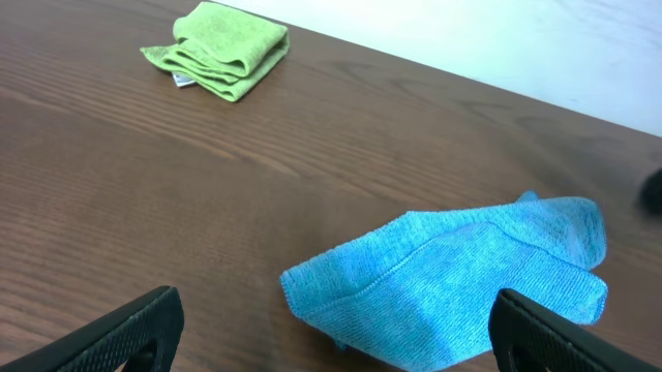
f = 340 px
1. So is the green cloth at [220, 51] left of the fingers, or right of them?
The answer is left.
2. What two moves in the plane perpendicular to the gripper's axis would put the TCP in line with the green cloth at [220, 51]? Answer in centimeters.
You'd move 12.9cm left and 4.4cm up.
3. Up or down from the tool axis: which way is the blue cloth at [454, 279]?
Shift down.
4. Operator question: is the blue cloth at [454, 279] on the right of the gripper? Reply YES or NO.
YES
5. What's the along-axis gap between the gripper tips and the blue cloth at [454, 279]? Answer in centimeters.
11.7cm in the pointing direction.
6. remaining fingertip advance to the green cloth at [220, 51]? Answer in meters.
Roughly 0.341m.
